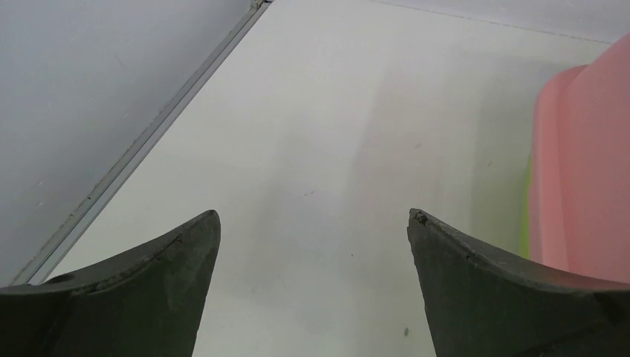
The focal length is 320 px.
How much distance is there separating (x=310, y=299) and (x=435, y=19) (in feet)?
1.360

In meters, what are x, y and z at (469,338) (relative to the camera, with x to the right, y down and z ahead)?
(0.044, 0.045, 0.090)

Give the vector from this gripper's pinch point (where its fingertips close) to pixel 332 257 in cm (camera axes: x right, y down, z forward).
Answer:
(1.4, 4.2, 9.7)

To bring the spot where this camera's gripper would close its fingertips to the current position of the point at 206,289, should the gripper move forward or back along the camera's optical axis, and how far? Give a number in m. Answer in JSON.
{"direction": "back", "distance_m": 0.019}

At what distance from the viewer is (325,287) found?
0.234 m

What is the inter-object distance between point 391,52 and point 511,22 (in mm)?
190

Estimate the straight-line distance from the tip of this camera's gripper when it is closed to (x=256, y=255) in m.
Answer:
0.115

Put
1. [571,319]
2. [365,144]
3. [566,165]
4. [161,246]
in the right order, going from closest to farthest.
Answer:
[571,319] → [161,246] → [566,165] → [365,144]

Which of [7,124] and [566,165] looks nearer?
[566,165]

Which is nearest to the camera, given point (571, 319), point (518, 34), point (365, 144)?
point (571, 319)

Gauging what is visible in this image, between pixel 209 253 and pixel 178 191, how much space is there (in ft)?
0.540

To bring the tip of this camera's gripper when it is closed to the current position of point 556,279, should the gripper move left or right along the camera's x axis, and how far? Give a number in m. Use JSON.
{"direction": "right", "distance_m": 0.056}

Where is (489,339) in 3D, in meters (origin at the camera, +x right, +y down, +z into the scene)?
(0.044, 0.040, 0.080)

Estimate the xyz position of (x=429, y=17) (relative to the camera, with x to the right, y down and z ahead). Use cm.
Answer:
(15.9, -23.0, 44.8)

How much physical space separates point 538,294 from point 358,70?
350 millimetres

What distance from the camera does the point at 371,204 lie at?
0.273m

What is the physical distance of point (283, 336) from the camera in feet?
0.705

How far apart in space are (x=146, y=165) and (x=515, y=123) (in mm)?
370

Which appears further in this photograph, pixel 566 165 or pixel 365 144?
pixel 365 144

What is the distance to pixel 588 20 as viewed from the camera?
414 millimetres

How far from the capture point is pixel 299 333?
21.6 centimetres

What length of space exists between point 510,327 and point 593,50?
1.638 ft

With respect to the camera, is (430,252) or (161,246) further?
(430,252)

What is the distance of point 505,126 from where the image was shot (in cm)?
32.7

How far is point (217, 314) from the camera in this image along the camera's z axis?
0.222m

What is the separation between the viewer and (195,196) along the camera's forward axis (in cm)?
27.7

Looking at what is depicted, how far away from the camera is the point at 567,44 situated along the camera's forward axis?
415 mm
